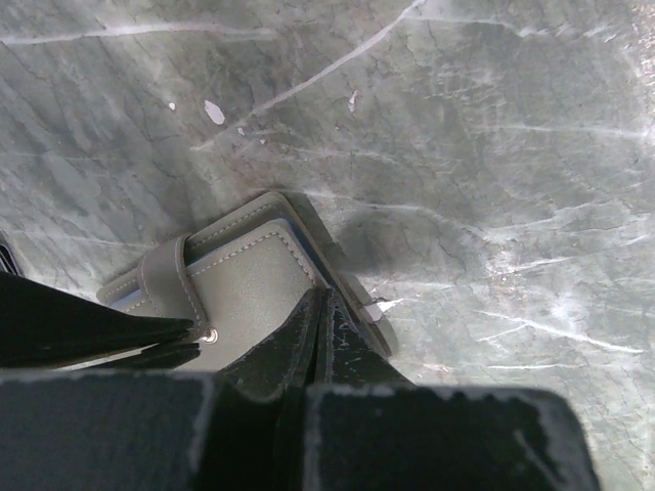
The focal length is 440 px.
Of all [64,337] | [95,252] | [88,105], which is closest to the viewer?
[64,337]

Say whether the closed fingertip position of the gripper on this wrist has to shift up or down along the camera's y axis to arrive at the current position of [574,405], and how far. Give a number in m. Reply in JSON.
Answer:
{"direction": "down", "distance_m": 0.041}

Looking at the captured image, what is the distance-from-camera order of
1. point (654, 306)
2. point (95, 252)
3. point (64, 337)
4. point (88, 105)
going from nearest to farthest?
point (64, 337) < point (654, 306) < point (88, 105) < point (95, 252)

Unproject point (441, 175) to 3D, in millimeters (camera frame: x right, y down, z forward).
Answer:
(35, -21, 134)

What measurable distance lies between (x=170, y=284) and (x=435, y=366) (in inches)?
4.06

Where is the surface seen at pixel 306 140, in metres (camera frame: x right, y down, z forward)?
(-0.006, -0.033, 0.141)

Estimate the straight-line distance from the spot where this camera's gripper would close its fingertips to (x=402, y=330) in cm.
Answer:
3.5

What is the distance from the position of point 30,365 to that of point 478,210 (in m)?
0.126

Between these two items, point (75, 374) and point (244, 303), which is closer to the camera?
point (75, 374)

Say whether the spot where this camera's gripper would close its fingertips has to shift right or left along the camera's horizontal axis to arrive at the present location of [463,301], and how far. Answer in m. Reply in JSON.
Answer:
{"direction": "right", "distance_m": 0.048}

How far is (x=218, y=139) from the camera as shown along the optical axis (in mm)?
150

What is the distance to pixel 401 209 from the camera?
0.143 meters

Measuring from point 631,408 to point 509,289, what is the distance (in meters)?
0.065

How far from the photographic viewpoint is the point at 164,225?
173 mm

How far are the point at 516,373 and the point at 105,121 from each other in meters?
0.174

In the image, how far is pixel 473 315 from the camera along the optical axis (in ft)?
0.501

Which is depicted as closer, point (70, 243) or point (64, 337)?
point (64, 337)

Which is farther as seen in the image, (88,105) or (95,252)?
(95,252)

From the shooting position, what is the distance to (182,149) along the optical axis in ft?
0.511

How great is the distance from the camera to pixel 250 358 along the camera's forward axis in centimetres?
8.7

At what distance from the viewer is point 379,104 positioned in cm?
13.0

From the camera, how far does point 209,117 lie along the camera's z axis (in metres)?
0.147

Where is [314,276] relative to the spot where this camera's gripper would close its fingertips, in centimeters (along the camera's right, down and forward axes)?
(-0.4, -0.7, 0.5)

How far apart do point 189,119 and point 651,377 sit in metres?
0.179

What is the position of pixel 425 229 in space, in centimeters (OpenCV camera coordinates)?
(3.2, -0.5, 14.4)

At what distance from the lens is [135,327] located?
0.436ft

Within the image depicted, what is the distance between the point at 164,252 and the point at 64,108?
0.204ft
